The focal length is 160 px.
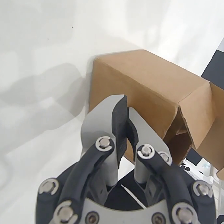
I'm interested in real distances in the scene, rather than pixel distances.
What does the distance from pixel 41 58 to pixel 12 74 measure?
2.0 cm

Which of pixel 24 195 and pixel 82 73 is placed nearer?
pixel 82 73

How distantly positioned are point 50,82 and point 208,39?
0.402 metres

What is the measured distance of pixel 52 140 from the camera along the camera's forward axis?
0.161 metres

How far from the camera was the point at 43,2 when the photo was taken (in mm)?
90

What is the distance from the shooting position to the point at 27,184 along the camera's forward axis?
17.0 centimetres

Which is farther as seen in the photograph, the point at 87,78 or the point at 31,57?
the point at 87,78

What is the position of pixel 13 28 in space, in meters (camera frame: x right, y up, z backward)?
(-0.054, 0.046, -0.087)

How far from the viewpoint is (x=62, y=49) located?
4.54 inches

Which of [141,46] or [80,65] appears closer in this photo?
[80,65]

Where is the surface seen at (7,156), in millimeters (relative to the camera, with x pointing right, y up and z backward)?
(-85, -36, -132)

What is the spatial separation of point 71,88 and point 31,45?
50 mm

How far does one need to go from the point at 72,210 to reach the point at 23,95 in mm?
86

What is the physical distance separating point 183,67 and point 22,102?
0.320 meters

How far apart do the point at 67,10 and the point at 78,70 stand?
0.046m

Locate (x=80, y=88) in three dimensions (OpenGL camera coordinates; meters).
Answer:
(-0.030, 0.022, -0.150)

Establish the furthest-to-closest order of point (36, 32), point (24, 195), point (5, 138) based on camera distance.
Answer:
1. point (24, 195)
2. point (5, 138)
3. point (36, 32)

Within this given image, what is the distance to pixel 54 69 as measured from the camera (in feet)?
0.390

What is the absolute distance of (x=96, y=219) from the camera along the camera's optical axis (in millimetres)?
59

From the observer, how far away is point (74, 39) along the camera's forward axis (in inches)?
4.62

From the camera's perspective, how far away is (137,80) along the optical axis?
0.418 feet

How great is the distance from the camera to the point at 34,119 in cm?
13.1

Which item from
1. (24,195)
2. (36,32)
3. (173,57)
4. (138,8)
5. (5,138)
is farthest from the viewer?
(173,57)
